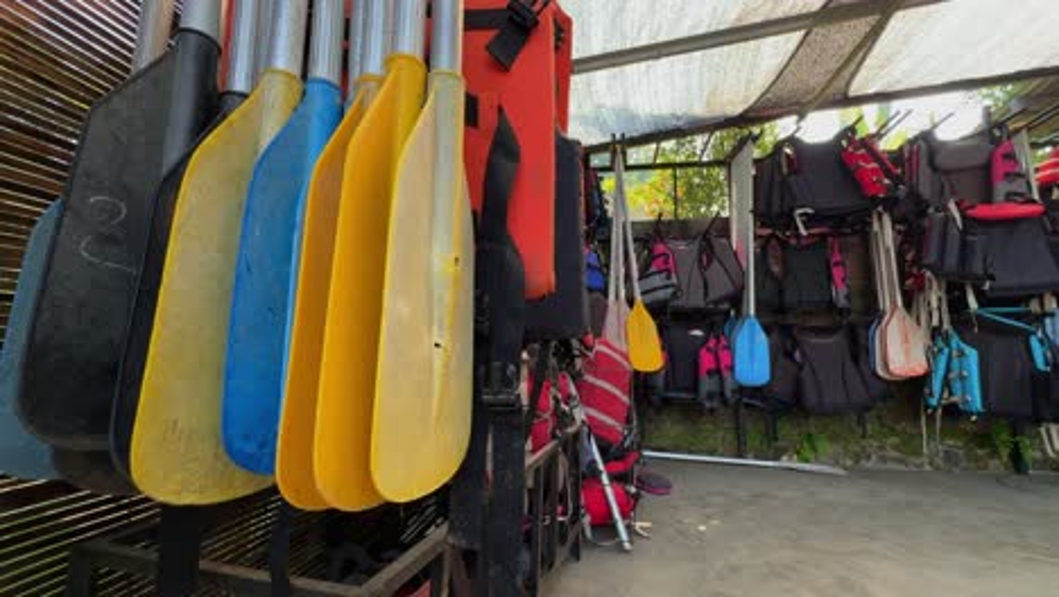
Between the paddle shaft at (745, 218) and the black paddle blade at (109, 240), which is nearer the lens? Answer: black paddle blade
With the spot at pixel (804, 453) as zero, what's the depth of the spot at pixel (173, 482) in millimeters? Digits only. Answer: -2131
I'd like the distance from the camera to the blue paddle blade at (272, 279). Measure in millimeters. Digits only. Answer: 605
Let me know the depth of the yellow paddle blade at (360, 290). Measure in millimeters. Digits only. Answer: 577
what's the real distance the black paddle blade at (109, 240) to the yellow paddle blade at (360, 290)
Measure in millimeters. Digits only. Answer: 290
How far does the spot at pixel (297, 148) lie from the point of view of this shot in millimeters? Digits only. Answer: 617
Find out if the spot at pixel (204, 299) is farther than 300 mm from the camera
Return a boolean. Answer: True
